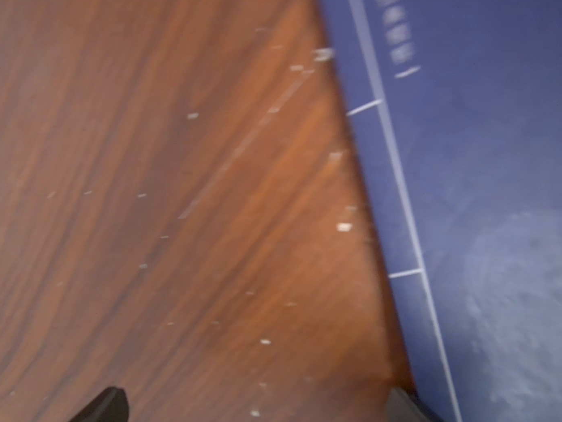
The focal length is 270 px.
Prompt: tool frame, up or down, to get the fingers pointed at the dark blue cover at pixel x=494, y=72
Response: Shift up.

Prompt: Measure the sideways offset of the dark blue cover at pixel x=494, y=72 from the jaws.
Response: Roughly 6.7cm right.

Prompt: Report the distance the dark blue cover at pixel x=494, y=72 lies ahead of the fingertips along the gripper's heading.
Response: 2.5cm forward.

